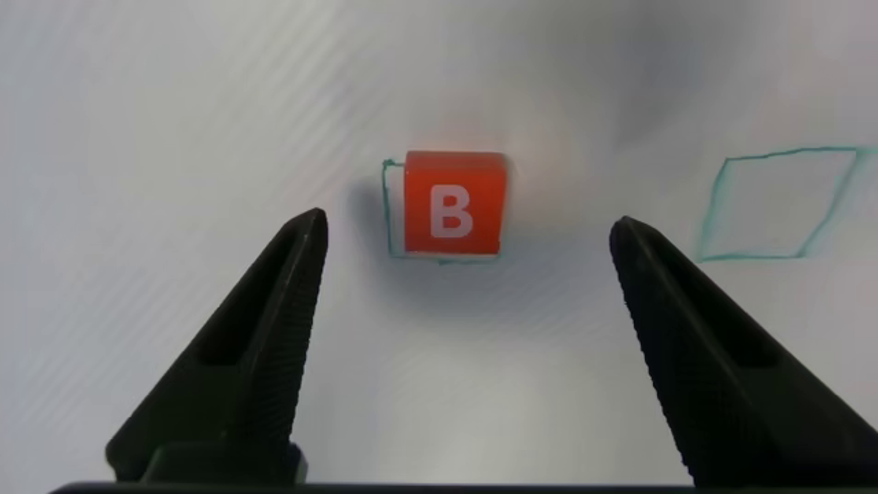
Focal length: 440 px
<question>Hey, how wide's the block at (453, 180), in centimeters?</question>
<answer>3.0 centimeters</answer>
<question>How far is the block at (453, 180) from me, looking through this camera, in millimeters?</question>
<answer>130 millimeters</answer>
